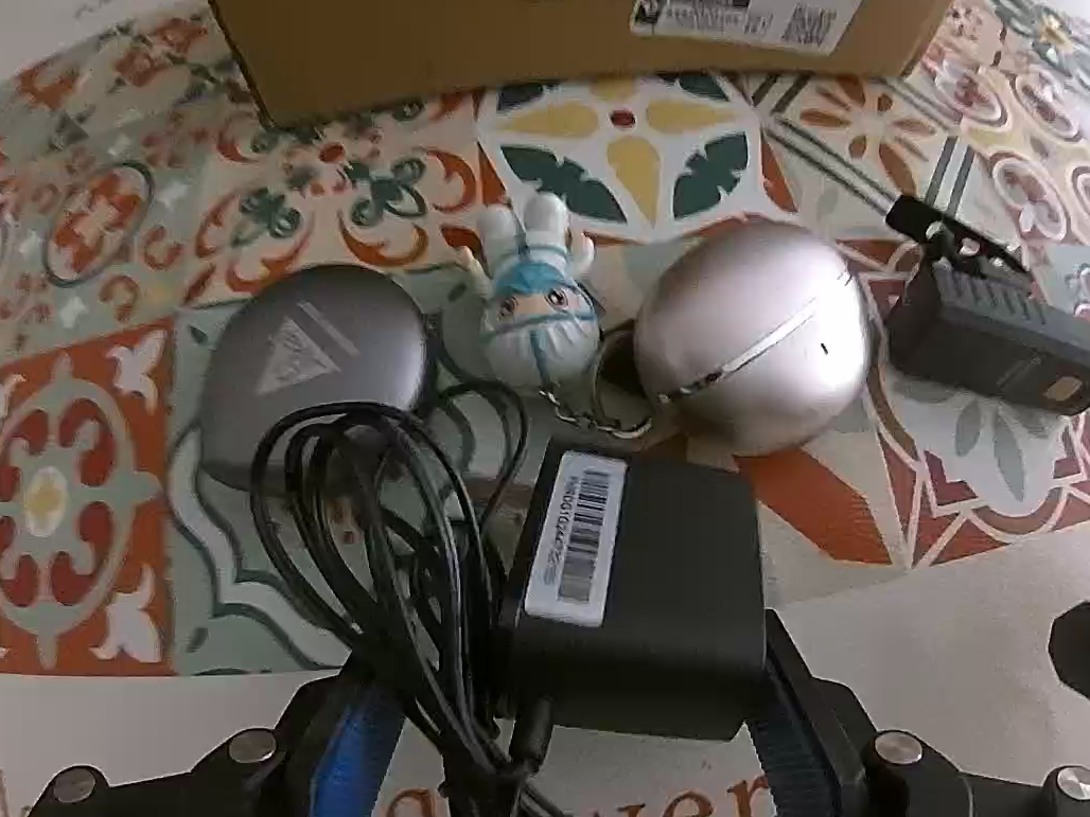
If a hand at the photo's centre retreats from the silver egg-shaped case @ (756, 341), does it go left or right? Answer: left
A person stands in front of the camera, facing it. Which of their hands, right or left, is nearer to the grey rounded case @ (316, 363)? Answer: right
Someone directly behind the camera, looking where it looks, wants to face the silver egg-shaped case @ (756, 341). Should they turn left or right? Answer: right
